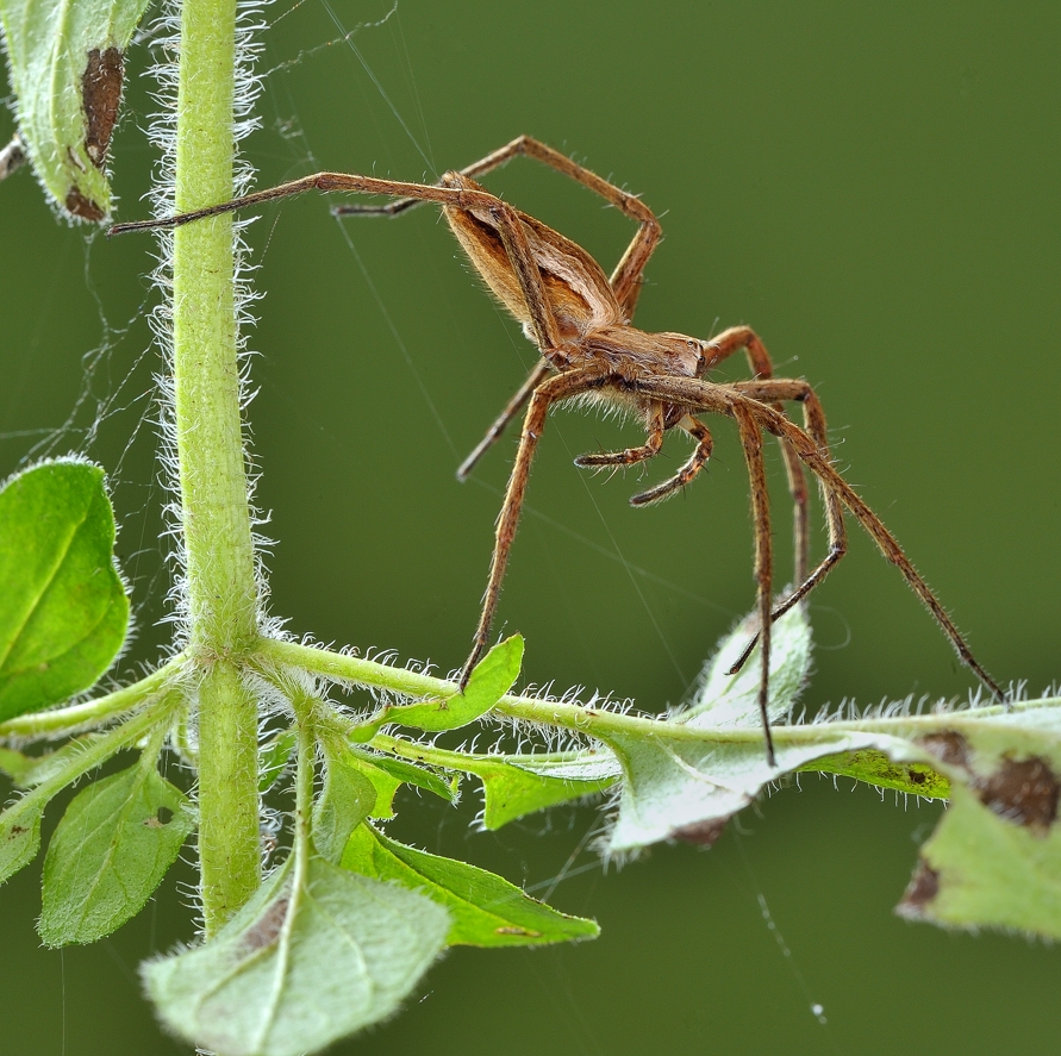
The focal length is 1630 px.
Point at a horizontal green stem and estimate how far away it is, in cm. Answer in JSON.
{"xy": [604, 717], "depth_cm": 6.8}
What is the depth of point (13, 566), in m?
0.06
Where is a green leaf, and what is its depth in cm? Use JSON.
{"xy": [465, 895], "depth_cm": 6.7}
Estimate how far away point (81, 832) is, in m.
0.07
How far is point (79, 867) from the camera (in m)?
0.07
